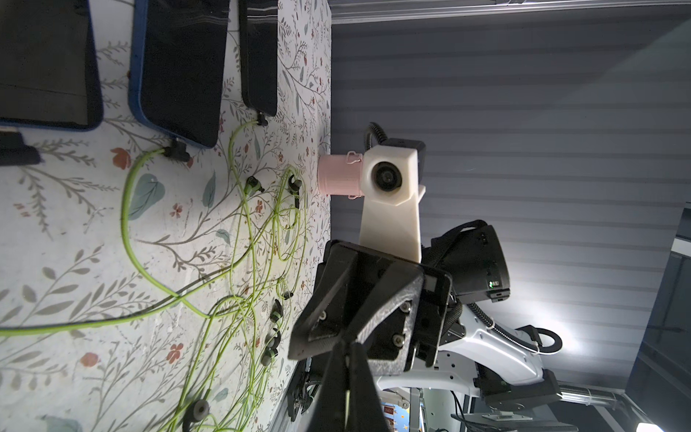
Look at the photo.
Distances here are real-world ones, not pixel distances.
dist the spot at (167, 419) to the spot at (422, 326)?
20.1 centimetres
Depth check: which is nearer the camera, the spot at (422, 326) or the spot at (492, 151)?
the spot at (422, 326)
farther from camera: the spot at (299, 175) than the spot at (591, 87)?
no
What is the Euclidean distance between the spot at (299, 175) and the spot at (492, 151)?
55.3 centimetres
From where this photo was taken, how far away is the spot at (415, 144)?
16.2 centimetres
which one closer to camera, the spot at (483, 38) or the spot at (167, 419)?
the spot at (167, 419)
